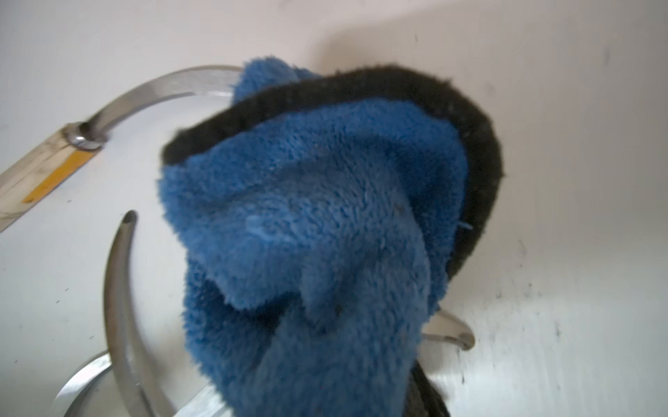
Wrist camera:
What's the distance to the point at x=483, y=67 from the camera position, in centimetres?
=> 12.7 cm
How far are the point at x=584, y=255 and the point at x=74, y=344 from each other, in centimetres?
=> 32.9 cm
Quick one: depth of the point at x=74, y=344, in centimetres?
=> 17.3 cm
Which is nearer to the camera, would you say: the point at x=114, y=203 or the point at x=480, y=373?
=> the point at x=480, y=373
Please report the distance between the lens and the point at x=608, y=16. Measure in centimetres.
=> 11.7 cm
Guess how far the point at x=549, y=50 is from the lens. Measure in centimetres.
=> 12.1 cm
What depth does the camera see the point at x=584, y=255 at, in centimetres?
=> 11.6 cm
